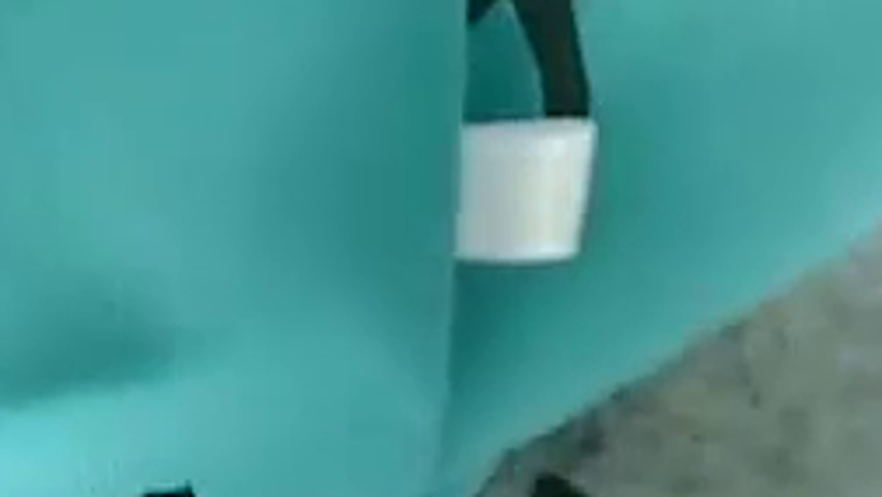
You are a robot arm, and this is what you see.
Guess how far the small white tag at (526, 173) is from the lens. Report lengths in cm. A rough figure will do.

15

Quick check: the small white tag at (526, 173) wider than 3 cm?

nope

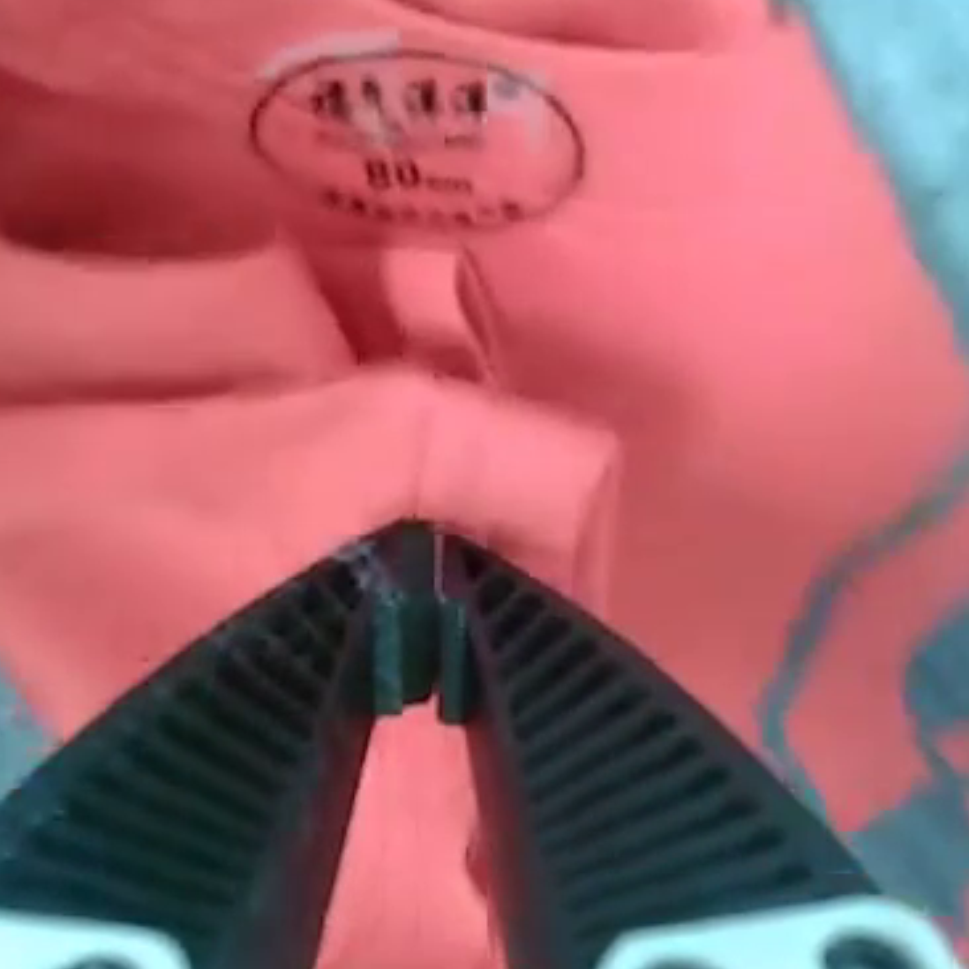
Guess how far the round label is from the lens. Report lengths in cm. A rough figure will do.

12

